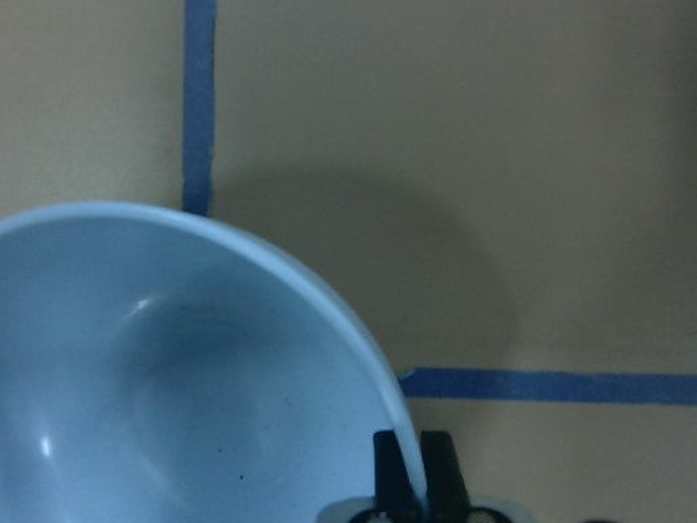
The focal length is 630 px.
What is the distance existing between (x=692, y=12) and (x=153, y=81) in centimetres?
17.0

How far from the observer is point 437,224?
202mm

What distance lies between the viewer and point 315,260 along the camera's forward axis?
20.5 centimetres

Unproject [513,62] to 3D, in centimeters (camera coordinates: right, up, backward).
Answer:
(5.2, 6.2, -19.6)

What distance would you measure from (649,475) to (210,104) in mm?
187

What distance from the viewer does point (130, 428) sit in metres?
0.19

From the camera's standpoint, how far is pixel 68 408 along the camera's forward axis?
18.1 centimetres

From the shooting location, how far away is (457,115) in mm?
198

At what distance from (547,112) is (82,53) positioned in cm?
14.9

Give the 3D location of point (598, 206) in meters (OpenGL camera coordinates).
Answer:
(0.079, 0.017, -0.199)

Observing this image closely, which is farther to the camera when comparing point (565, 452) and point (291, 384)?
point (565, 452)

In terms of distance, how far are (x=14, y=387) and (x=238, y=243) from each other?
0.230 ft

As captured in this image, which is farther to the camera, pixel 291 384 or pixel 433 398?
pixel 433 398

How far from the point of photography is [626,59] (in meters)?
0.19

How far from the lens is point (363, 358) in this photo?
156 millimetres

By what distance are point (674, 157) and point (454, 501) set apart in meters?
0.14

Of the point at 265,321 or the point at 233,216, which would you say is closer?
the point at 265,321

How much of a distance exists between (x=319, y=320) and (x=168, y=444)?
0.06 m

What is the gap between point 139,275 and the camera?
17.5 centimetres

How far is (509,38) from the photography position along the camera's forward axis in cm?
19.5

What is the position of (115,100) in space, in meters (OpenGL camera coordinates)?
(-0.075, 0.052, -0.204)
